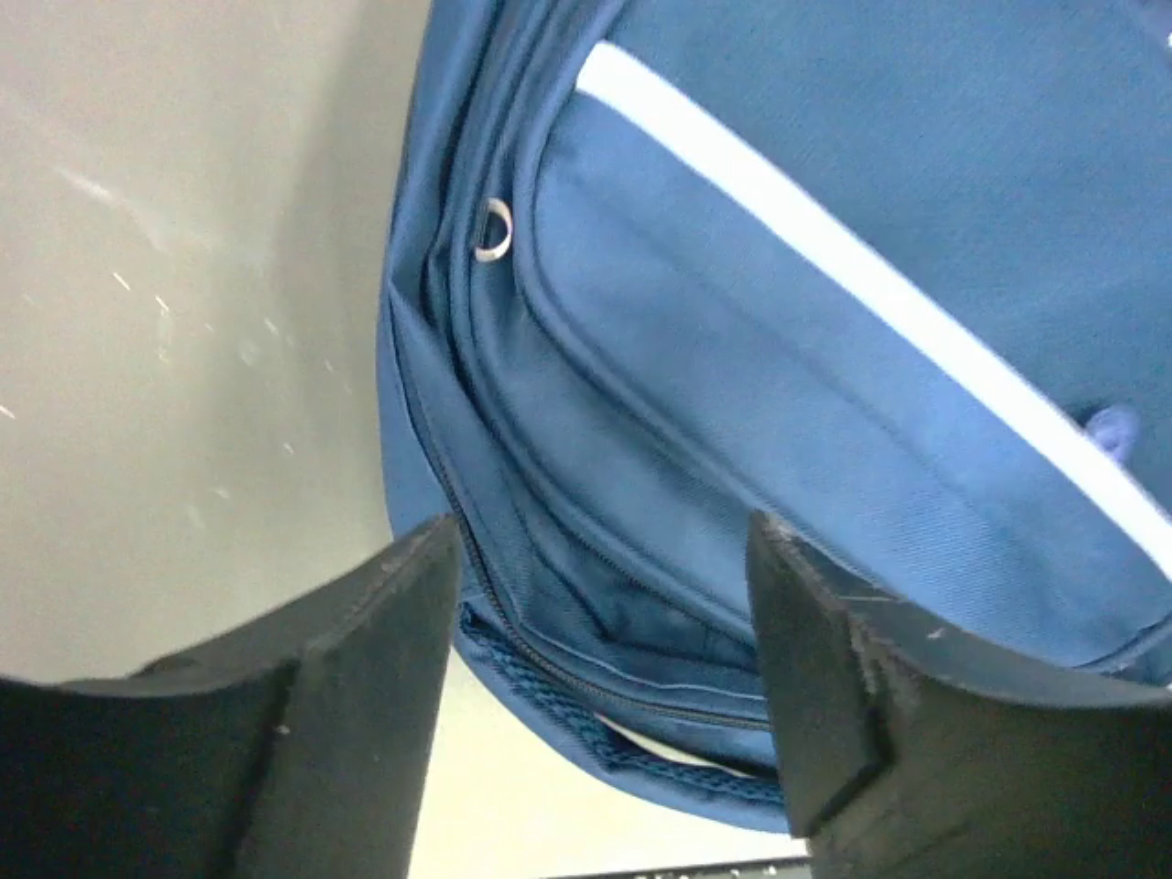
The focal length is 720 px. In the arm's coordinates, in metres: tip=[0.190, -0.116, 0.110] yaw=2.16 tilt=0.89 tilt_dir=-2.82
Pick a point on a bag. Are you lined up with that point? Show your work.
Bag: pixel (815, 264)
Where the gripper would land if lowered vertically: (572, 519)
Error right in the picture ≈ 0.049 m
Error up in the picture ≈ 0.057 m
Picture right, in the arm's axes = (cos(yaw), sin(yaw)) = (cos(2.16), sin(2.16)) = (-0.556, 0.831)
Picture up, in the arm's axes = (-sin(yaw), cos(yaw)) = (-0.831, -0.556)
Move = error right × picture right + error up × picture up = 0.049 × (-0.556, 0.831) + 0.057 × (-0.831, -0.556) = (-0.075, 0.009) m
New position = tip + move = (0.190, -0.116) + (-0.075, 0.009) = (0.115, -0.107) m
Length of the move = √((-0.075)² + 0.009²) = 0.076 m
Lined up (within 0.02 m)? 0.076 ≥ 0.02, so no
